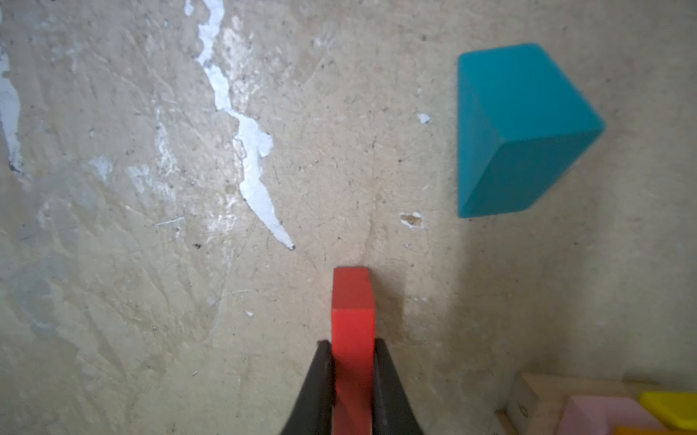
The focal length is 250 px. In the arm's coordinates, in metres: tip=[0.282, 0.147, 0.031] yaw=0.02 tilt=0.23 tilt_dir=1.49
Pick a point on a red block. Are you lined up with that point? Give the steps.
Red block: pixel (352, 293)
Going straight down, the gripper lands at: (344, 319)
Offset right in the image ≈ 0.002 m
Offset up in the image ≈ 0.025 m
Image right, in the arm's axes = (cos(yaw), sin(yaw)) = (cos(0.02), sin(0.02)) = (1.000, 0.020)
Image up, in the arm's axes = (-sin(yaw), cos(yaw)) = (-0.020, 1.000)
Move = offset right × image right + offset up × image up = 0.002 × (1.000, 0.020) + 0.025 × (-0.020, 1.000) = (0.002, 0.025) m
Target = tip + move = (0.282, 0.147) + (0.002, 0.025) = (0.284, 0.172) m
Length of the move = √(0.002² + 0.025²) = 0.025 m
Lined up (within 0.02 m)? 0.025 ≥ 0.02, so no
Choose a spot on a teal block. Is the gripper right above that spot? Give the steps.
Teal block: pixel (528, 124)
Going straight down, the gripper lands at: (344, 319)
Offset right in the image ≈ 0.055 m
Offset up in the image ≈ 0.079 m
Image right, in the arm's axes = (cos(yaw), sin(yaw)) = (cos(0.02), sin(0.02)) = (1.000, 0.020)
Image up, in the arm's axes = (-sin(yaw), cos(yaw)) = (-0.020, 1.000)
Move = offset right × image right + offset up × image up = 0.055 × (1.000, 0.020) + 0.079 × (-0.020, 1.000) = (0.053, 0.080) m
Target = tip + move = (0.282, 0.147) + (0.053, 0.080) = (0.335, 0.227) m
Length of the move = √(0.053² + 0.080²) = 0.096 m
Lined up (within 0.02 m)? 0.096 ≥ 0.02, so no
